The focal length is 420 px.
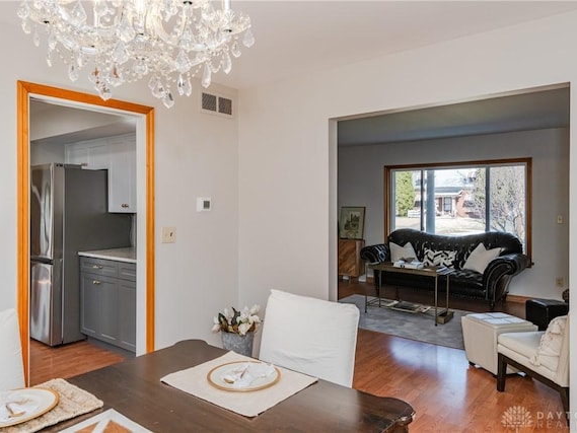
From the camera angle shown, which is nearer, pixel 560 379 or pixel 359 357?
pixel 560 379

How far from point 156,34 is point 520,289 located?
20.0ft

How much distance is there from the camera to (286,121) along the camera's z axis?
11.3 feet

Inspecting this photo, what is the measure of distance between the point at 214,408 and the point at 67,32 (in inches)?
54.4

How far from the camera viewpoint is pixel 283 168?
346 centimetres

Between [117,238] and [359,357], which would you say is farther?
[117,238]

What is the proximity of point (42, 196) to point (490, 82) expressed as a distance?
3869mm

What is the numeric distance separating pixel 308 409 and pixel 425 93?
2.14 metres

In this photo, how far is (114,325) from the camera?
3.85 meters

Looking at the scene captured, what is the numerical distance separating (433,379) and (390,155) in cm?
461

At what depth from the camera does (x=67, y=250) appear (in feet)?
13.2

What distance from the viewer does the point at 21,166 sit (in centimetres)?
238

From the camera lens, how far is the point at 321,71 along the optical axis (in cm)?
321

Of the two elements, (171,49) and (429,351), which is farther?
(429,351)

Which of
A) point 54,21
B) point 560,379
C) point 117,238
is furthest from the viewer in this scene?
point 117,238

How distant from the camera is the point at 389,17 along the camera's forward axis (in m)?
2.31

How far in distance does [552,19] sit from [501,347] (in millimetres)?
2169

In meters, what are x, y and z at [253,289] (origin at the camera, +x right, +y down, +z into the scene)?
(-0.31, 0.63, 3.67)

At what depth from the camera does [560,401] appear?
288 centimetres

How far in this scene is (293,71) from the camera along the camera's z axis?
3.24 m

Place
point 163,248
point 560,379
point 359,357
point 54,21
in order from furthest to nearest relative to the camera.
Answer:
point 359,357
point 163,248
point 560,379
point 54,21

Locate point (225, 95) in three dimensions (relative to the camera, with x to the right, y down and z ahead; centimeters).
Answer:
(-53, -102, 360)

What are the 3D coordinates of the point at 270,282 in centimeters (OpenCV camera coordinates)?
(-15, 55, 356)
